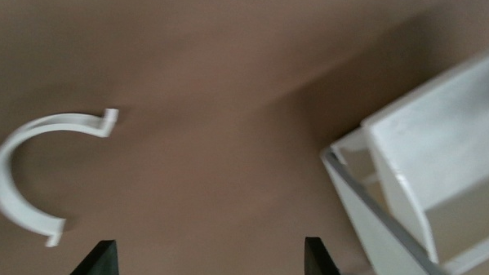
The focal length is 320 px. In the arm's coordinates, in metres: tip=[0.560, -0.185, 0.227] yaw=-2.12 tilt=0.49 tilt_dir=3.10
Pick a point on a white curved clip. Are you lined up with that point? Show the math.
White curved clip: at (2, 175)
Going straight down, the gripper lands at: (170, 83)
Error right in the image ≈ -0.202 m
Error up in the image ≈ -0.085 m
Image right, in the arm's axes = (cos(yaw), sin(yaw)) = (cos(-2.12), sin(-2.12)) = (-0.522, -0.853)
Image up, in the arm's axes = (-sin(yaw), cos(yaw)) = (0.853, -0.522)
Move = error right × image right + error up × image up = -0.202 × (-0.522, -0.853) + (-0.085) × (0.853, -0.522) = (0.033, 0.217) m
New position = tip + move = (0.560, -0.185) + (0.033, 0.217) = (0.593, 0.032) m
Length of the move = √(0.033² + 0.217²) = 0.219 m
Lined up (within 0.02 m)? 0.219 ≥ 0.02, so no
